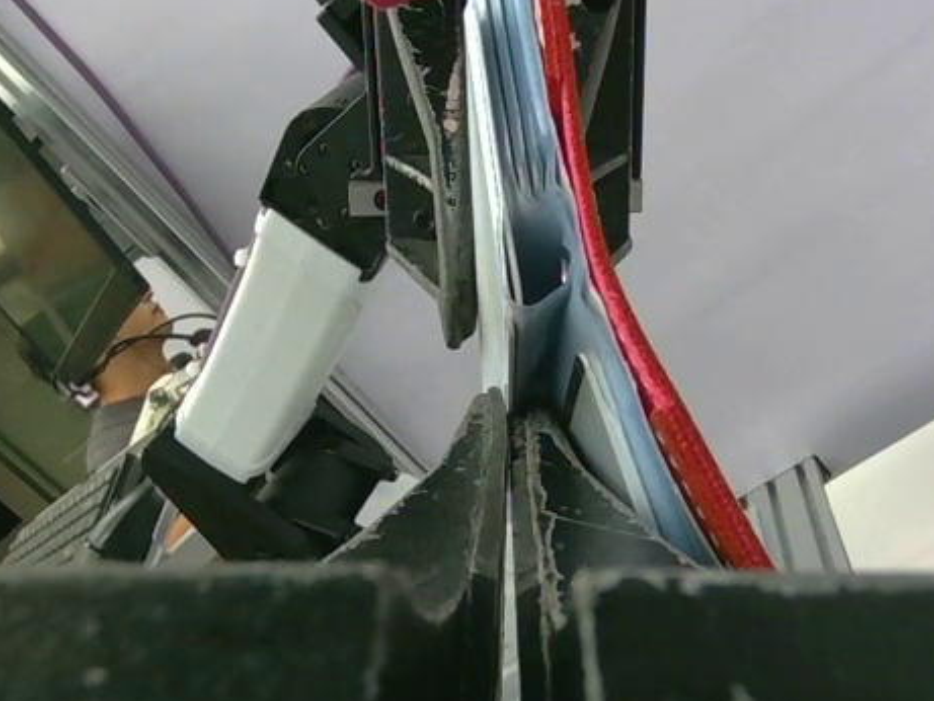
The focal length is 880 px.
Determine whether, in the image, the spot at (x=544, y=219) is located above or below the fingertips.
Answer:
Above.
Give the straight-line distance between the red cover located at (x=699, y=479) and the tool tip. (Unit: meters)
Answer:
Approximately 0.047 m.
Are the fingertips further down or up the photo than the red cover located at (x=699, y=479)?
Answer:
Up.
